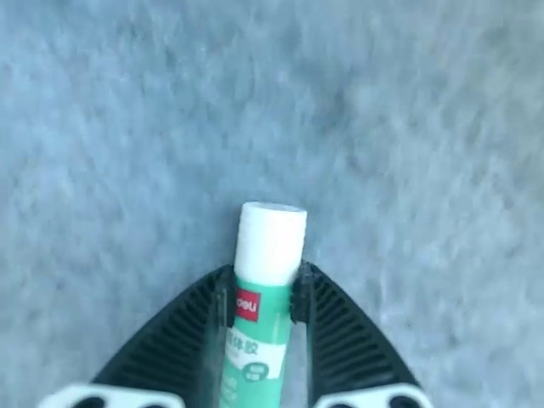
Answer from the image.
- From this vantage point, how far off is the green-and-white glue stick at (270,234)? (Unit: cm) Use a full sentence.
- The green-and-white glue stick at (270,234) lies at roughly 10.9 centimetres from the camera.
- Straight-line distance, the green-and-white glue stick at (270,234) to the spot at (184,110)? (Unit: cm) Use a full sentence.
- The green-and-white glue stick at (270,234) and the spot at (184,110) sit about 4.5 centimetres from each other.
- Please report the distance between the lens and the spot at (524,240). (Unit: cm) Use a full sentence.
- The camera is separated from the spot at (524,240) by 12.4 centimetres.
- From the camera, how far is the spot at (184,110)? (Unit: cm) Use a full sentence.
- In this image, the depth of the spot at (184,110) is roughly 11.5 centimetres.
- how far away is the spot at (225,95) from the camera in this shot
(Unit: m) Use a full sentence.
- The z-distance from the camera to the spot at (225,95) is 0.114 metres.
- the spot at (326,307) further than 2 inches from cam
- Yes.
